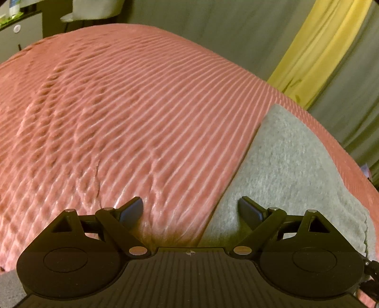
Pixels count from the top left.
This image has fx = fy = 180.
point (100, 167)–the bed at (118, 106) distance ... 10.0 cm.
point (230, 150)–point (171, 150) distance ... 8.5 cm.
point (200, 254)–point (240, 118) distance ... 27.0 cm.
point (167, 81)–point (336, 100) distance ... 111.9 cm.
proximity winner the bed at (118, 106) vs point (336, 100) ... The bed at (118, 106).
